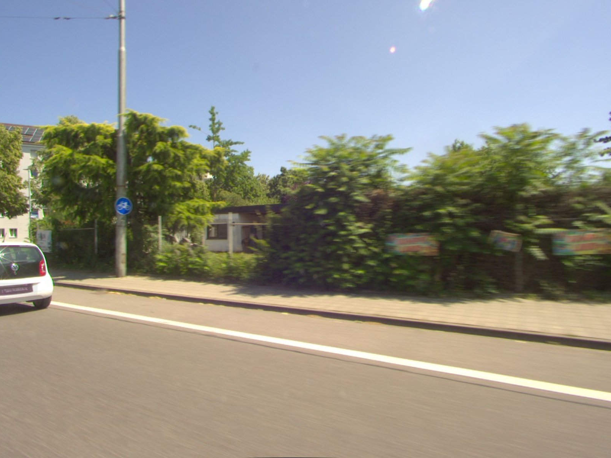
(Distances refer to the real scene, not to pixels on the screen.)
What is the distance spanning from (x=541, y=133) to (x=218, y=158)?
13.3 m

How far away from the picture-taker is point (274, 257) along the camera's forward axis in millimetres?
10584

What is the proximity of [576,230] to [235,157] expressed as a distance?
26.3m

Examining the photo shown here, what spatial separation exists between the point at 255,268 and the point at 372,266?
350 cm

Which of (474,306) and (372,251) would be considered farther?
(372,251)

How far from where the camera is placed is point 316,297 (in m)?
9.08

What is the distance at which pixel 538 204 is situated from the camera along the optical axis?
8824 mm

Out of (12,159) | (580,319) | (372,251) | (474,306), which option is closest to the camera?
(580,319)

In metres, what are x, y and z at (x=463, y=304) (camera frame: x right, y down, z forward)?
(3.36, 1.55, 8.15)

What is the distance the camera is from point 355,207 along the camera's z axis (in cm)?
987

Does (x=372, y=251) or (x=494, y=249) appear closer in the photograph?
(x=494, y=249)

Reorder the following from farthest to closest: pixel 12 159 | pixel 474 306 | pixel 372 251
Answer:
pixel 12 159 > pixel 372 251 > pixel 474 306

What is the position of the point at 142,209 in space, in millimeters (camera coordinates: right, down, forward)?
(-6616, -748, 14976)

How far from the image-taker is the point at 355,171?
10.2 m

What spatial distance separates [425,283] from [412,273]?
0.49 meters

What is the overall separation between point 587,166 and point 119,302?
11.5 meters

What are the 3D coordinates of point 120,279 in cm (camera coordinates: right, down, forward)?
(-631, 167, 1250)

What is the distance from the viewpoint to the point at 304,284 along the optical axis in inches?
394

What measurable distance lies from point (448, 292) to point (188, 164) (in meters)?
10.6

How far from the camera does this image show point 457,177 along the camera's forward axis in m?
9.21

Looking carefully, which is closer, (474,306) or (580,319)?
(580,319)

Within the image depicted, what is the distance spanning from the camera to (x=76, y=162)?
48.8 ft

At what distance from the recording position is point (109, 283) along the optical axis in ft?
39.5
